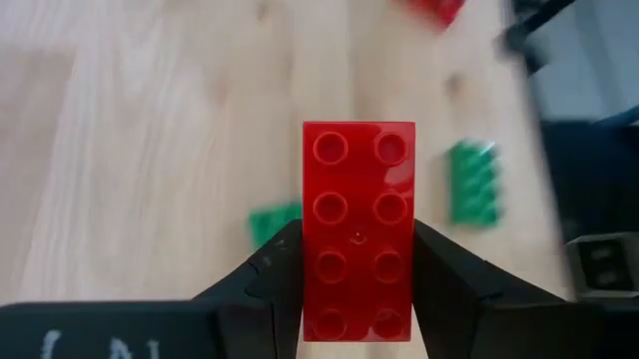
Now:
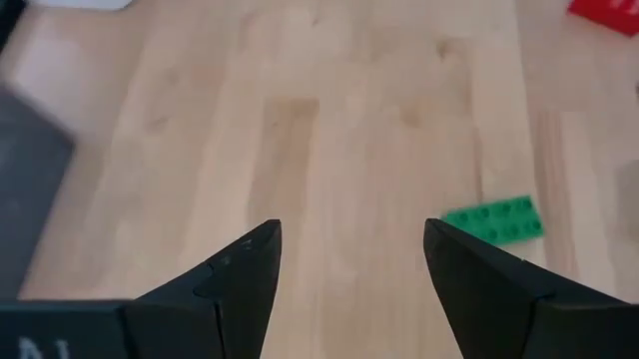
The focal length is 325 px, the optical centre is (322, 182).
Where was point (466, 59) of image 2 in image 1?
[290, 26]
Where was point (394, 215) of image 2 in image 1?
[184, 216]
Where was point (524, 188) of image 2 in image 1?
hidden
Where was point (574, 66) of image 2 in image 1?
[396, 52]
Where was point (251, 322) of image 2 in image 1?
on the gripper
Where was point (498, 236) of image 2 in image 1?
hidden
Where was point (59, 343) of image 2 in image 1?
on the gripper
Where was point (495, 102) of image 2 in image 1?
[318, 80]
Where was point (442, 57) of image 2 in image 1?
[261, 20]
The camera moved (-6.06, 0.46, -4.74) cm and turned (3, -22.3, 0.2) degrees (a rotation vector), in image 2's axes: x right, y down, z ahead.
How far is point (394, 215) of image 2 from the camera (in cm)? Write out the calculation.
In image 1: (184, 216)
Lens distortion: small
With the camera's turn undone = (184, 216) rotated by (-3, 22.3, -0.2) degrees = (318, 230)
Shift in x = 318 - 394 = -76 px
Pixels from centre = 318 - 322 = -4 px
Depth = (focal length * move right - pixels from centre * move ahead) / shift = (325 * (-6.06) - (-4) * (-4.74)) / (-76) = (-1969.5 - 18.96) / (-76) = -1988.46 / (-76) = 26.2 cm
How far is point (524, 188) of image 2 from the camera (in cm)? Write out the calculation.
In image 1: hidden, so can't triangulate
Depth by eye ~ 25.6 cm
